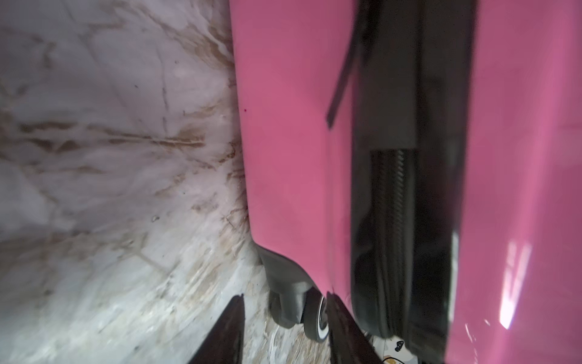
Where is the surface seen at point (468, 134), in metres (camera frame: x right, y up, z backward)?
(0.054, 0.015, -0.060)

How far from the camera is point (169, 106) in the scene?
12.1cm

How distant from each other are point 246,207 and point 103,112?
105 millimetres

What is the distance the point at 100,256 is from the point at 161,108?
8.0cm

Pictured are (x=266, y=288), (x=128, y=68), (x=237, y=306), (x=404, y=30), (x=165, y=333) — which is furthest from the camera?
(x=266, y=288)

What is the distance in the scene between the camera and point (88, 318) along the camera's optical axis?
0.328 feet

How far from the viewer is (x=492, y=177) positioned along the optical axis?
2.37 inches

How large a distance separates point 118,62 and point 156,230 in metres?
0.085

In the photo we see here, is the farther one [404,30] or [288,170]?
[288,170]

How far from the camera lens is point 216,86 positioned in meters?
0.143

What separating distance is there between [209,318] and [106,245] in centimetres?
8.9

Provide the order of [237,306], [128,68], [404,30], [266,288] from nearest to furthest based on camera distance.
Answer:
[404,30]
[237,306]
[128,68]
[266,288]

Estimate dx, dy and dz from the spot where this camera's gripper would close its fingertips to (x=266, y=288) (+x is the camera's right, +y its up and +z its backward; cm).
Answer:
(-2.1, -4.1, -10.7)

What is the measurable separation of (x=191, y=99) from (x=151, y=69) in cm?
2.4

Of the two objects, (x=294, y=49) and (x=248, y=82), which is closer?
(x=294, y=49)

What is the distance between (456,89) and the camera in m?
0.059

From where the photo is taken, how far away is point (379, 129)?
0.234 ft

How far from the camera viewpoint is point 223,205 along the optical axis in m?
0.155

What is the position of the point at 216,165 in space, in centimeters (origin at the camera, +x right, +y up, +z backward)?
(-5.2, 1.6, -14.8)

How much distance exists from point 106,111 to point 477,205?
6.21 inches

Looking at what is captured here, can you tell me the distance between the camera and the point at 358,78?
0.243 ft

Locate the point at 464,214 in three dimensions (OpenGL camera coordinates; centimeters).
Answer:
(5.7, -0.7, -6.5)

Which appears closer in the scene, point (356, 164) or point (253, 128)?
point (356, 164)

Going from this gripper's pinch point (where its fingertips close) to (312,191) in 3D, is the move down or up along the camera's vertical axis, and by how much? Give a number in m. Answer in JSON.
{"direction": "up", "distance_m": 0.049}

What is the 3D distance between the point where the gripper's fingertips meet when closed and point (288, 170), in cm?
6.1

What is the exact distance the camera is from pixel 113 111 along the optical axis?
0.102 m

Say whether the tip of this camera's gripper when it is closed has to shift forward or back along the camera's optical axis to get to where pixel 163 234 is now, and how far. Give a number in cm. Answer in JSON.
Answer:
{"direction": "forward", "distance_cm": 2.9}
